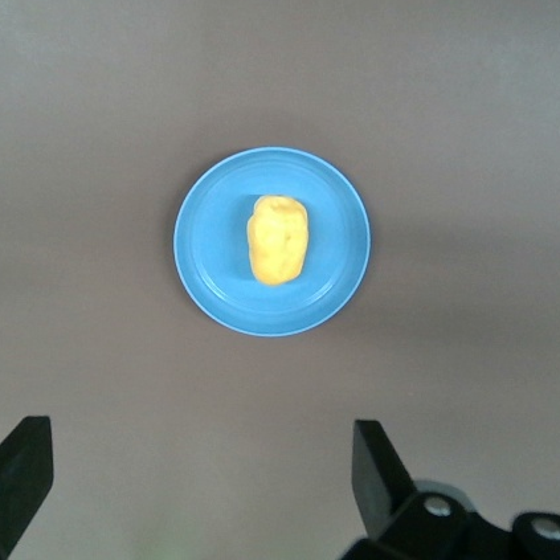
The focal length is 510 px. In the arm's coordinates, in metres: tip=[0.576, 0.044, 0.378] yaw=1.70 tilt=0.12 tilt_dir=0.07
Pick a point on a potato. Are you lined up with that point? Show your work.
Potato: at (278, 240)
Where the gripper would land: (229, 217)
Offset right in the image ≈ 0.047 m
Offset up in the image ≈ -0.013 m
Image right, in the arm's axes = (cos(yaw), sin(yaw)) = (cos(1.70), sin(1.70)) = (-0.129, 0.992)
Image up, in the arm's axes = (-sin(yaw), cos(yaw)) = (-0.992, -0.129)
Move = offset right × image right + offset up × image up = 0.047 × (-0.129, 0.992) + (-0.013) × (-0.992, -0.129) = (0.007, 0.048) m
Target = tip + move = (0.576, 0.044) + (0.007, 0.048) = (0.583, 0.092) m
Distance to move = √(0.007² + 0.048²) = 0.049 m
Lined up (within 0.02 m)? 0.049 ≥ 0.02, so no
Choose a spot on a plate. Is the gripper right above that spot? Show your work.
Plate: at (211, 244)
Where the gripper would land: (229, 217)
Offset right in the image ≈ -0.020 m
Offset up in the image ≈ -0.028 m
Image right, in the arm's axes = (cos(yaw), sin(yaw)) = (cos(1.70), sin(1.70)) = (-0.129, 0.992)
Image up, in the arm's axes = (-sin(yaw), cos(yaw)) = (-0.992, -0.129)
Move = offset right × image right + offset up × image up = -0.020 × (-0.129, 0.992) + (-0.028) × (-0.992, -0.129) = (0.030, -0.016) m
Target = tip + move = (0.576, 0.044) + (0.030, -0.016) = (0.606, 0.028) m
Distance to move = √(0.030² + (-0.016)²) = 0.034 m
Lined up (within 0.02 m)? 0.034 ≥ 0.02, so no
